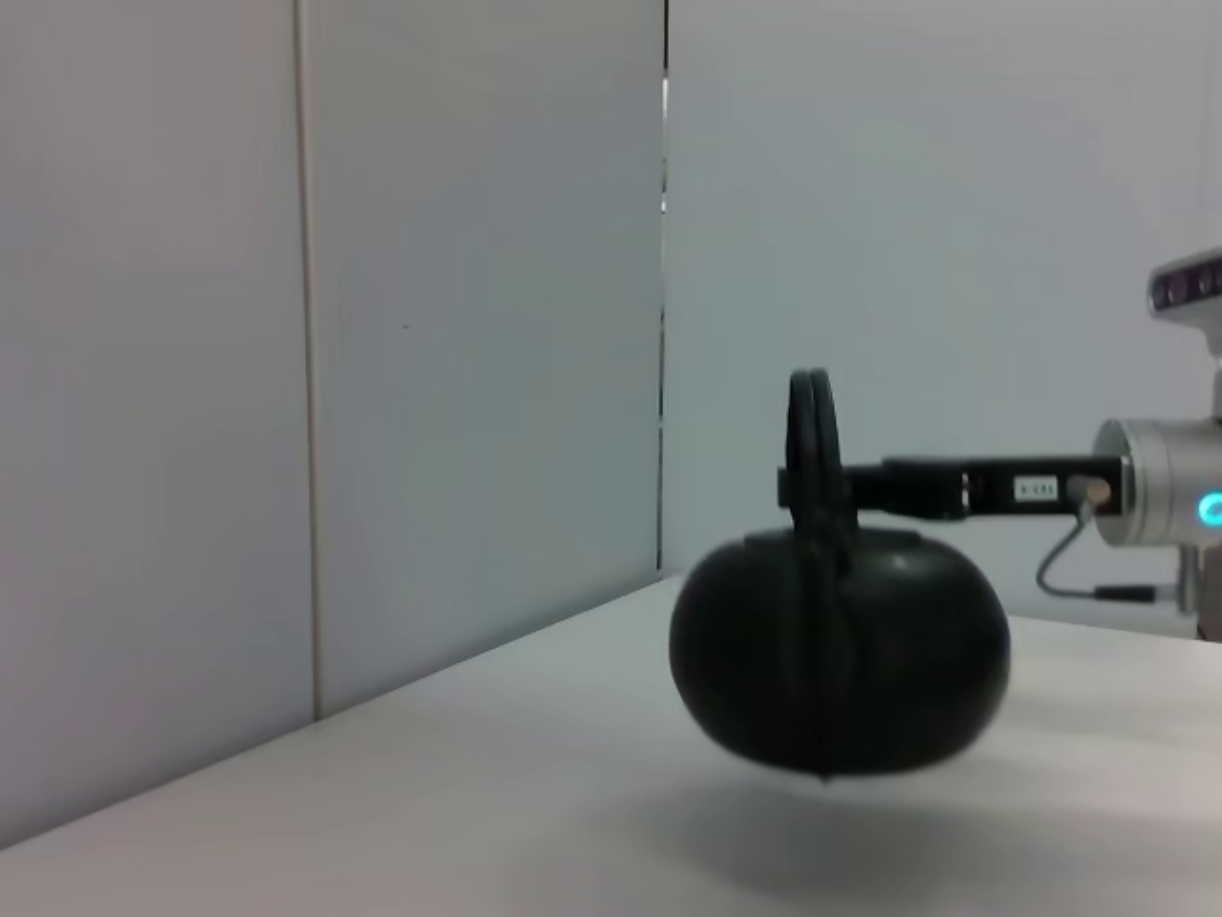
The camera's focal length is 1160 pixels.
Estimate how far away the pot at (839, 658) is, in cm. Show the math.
True size ≈ 10.3 cm
Opposite edges: (689, 710), (915, 533)
Size in pixels = √((915 − 689)² + (710 − 533)²) = 287 px
Distance = focal length × true size ÷ size in pixels = 1160 × 10.3 ÷ 287 = 41.6 cm
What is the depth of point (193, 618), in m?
0.556
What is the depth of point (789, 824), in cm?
49.2
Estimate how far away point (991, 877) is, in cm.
44.6
